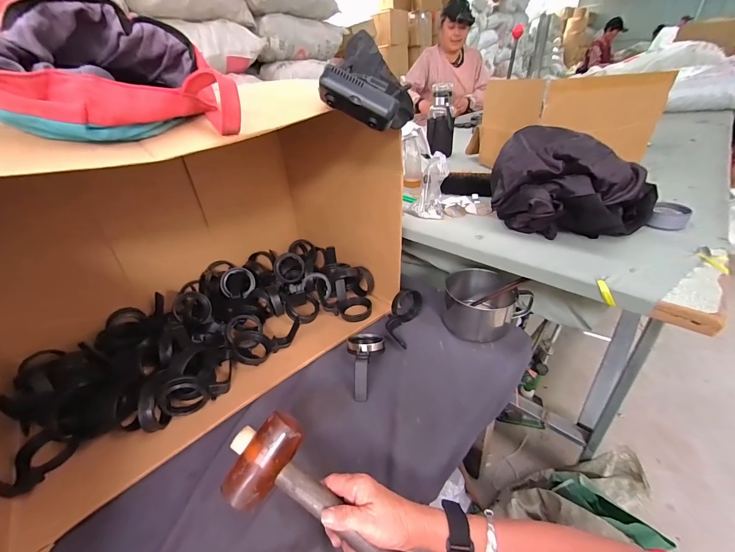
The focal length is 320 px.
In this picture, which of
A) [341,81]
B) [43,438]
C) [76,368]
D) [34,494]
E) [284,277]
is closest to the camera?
[341,81]

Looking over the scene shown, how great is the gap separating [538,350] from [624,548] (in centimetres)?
60.6

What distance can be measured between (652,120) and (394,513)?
0.971m

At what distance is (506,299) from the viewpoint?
25.41 inches

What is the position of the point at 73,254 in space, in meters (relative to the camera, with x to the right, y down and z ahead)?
(-0.564, -0.042, 0.614)

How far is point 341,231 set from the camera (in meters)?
0.759

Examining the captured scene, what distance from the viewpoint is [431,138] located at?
1059mm

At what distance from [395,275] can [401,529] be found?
438 mm

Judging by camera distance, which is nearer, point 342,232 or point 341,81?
point 341,81

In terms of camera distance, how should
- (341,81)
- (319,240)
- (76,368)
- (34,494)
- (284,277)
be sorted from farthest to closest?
1. (319,240)
2. (284,277)
3. (76,368)
4. (34,494)
5. (341,81)

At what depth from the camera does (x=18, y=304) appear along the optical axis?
0.560 meters

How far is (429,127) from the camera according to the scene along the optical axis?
105.3 cm

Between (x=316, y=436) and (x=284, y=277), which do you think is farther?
(x=284, y=277)

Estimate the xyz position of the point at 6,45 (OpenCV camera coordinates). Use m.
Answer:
(-0.322, -0.206, 0.286)

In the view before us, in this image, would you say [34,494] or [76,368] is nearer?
[34,494]

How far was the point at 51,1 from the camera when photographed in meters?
0.312

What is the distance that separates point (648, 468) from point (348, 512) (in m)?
1.037

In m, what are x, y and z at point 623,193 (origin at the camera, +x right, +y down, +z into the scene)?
(0.418, -0.135, 0.523)

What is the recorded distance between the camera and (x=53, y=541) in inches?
15.71

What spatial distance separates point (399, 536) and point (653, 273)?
0.481m

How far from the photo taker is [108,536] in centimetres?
39.6

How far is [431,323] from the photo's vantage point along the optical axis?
2.188ft

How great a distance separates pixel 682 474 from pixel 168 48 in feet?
4.675
